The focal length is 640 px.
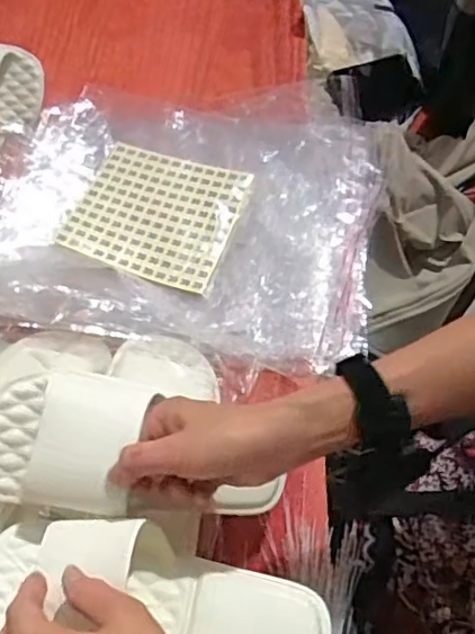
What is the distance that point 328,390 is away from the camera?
407mm

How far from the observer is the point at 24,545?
1.510 feet

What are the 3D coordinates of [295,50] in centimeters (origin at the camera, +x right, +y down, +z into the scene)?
(7.6, -34.7, 82.8)

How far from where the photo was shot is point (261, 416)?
0.400 m

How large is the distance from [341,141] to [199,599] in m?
0.495

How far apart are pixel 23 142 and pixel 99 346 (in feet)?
0.926

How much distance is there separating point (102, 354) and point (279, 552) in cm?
24.8

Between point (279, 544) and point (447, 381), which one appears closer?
point (447, 381)

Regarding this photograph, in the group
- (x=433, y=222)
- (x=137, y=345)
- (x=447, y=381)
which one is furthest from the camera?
(x=433, y=222)

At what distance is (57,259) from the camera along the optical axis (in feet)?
2.140

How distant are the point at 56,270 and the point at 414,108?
542mm

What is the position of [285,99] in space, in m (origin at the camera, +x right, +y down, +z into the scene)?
(0.054, -0.247, 0.723)

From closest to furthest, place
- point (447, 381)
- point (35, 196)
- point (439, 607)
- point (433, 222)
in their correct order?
point (447, 381) → point (439, 607) → point (35, 196) → point (433, 222)

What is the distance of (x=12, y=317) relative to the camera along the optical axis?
59.6cm

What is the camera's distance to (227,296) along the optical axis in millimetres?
645

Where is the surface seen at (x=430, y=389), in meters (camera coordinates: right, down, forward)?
(0.122, 0.045, 0.404)

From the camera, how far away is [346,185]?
68.5cm

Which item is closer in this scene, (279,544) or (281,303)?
(279,544)

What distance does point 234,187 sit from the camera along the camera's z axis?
2.312ft

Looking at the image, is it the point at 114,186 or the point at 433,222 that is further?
the point at 433,222

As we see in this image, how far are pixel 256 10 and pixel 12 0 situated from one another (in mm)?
380

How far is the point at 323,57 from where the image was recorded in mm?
835

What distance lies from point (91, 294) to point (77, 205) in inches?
5.06
